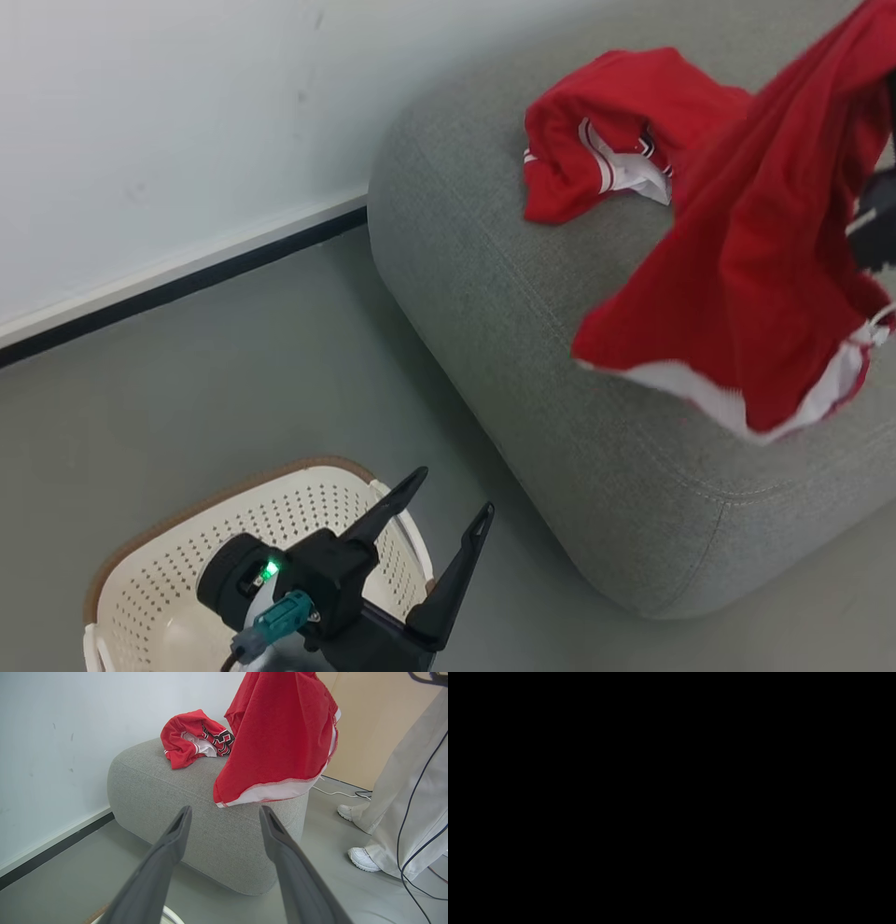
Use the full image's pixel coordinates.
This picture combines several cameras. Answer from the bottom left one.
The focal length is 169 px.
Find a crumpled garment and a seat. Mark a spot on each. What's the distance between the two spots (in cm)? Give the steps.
Crumpled garment: at (182, 738), depth ≈ 41.8 cm
Seat: at (168, 787), depth ≈ 39.6 cm
Gap across the image ≈ 12.9 cm
Depth gap = 41.8 − 39.6 = 2.2 cm
Distance = √(gap across the image² + depth gap²) = √(12.9² + 2.2²) = 13.1 cm
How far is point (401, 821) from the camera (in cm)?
55.0
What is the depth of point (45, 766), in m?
0.41
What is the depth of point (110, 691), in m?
0.48
